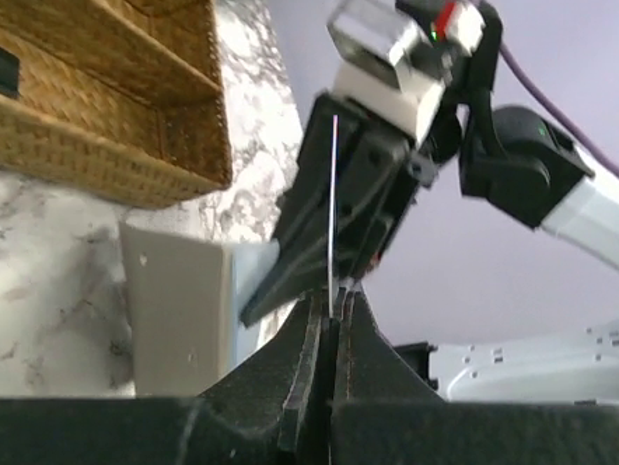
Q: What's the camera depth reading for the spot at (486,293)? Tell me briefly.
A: The depth is 80.3 centimeters.
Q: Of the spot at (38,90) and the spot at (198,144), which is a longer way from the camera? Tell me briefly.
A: It would be the spot at (198,144).
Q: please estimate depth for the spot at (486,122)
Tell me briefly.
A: The depth is 35.1 centimeters.
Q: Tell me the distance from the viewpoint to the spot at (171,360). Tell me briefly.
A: The spot at (171,360) sits about 29.9 centimeters away.
